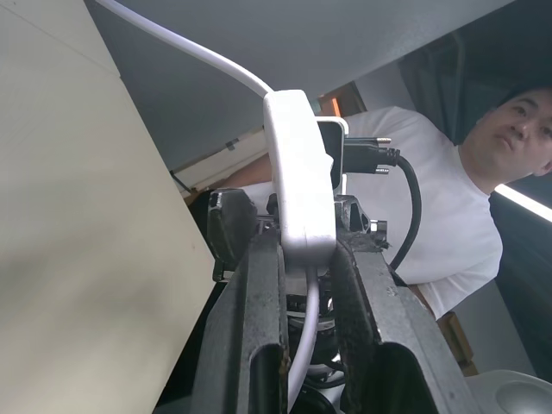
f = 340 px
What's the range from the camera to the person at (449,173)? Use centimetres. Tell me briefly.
In camera coordinates, the person at (449,173) has a depth of 76.5 cm.
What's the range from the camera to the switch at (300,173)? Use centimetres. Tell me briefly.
In camera coordinates, the switch at (300,173) has a depth of 9.6 cm.
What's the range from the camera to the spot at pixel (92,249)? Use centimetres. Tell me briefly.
In camera coordinates, the spot at pixel (92,249) has a depth of 28.8 cm.
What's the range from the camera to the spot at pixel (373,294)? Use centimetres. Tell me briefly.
In camera coordinates, the spot at pixel (373,294) has a depth of 6.8 cm.
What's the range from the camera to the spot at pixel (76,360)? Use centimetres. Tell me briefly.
In camera coordinates, the spot at pixel (76,360) has a depth of 22.5 cm.
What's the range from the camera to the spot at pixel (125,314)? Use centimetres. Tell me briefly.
In camera coordinates, the spot at pixel (125,314) has a depth of 29.5 cm.
